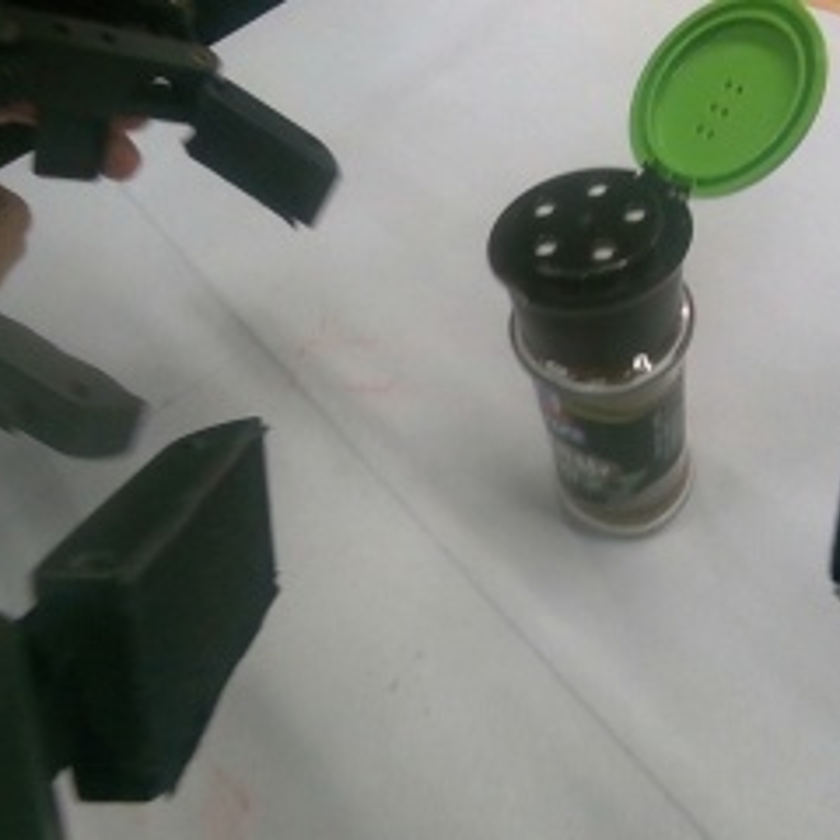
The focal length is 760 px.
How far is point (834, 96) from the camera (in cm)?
31.6
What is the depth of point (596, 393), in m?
0.166
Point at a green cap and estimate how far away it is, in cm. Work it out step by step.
Position in the image: (729, 85)
Edge pixels: (635, 98), (820, 98)
Span in the image = 820 - 635 = 185 px
Real span ≈ 3.8 cm
Distance from the camera = focal length · real span / span in the image = 760 · 3.8 / 185 = 15.6 cm
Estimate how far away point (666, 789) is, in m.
0.186
